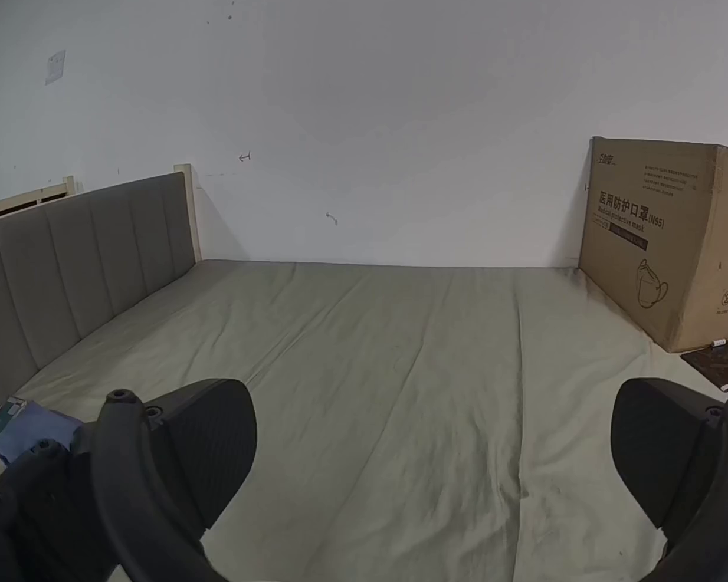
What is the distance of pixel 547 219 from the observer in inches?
40.75

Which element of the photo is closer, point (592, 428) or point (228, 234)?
point (592, 428)

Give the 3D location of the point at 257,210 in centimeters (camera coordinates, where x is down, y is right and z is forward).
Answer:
(-28.3, -40.5, 120.2)

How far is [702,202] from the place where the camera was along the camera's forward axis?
0.428 metres

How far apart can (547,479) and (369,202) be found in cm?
96.3

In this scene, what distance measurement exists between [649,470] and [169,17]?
1.684m

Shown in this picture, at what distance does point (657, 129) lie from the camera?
781 mm

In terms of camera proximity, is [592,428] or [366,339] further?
[366,339]

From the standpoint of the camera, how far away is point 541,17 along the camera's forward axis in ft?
2.395

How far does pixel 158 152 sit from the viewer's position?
3.851 ft

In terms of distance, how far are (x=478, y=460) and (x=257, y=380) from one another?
0.420 metres

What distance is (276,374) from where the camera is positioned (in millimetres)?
653

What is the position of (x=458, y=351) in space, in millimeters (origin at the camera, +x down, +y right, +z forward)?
(133, 198, 697)

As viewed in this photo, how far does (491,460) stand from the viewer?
435 mm

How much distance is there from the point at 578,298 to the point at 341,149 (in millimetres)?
899

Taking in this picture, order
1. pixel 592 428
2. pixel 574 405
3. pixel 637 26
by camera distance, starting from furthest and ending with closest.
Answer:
pixel 637 26, pixel 574 405, pixel 592 428

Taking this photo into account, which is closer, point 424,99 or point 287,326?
point 287,326

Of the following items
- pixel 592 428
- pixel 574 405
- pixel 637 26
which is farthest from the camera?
pixel 637 26

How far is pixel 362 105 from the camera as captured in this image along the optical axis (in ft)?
3.223

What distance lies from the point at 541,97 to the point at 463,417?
0.999 m

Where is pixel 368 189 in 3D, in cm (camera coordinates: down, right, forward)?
(-34.1, 1.0, 110.1)

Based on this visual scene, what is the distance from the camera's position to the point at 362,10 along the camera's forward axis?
2.752ft

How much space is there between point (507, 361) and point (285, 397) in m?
0.438
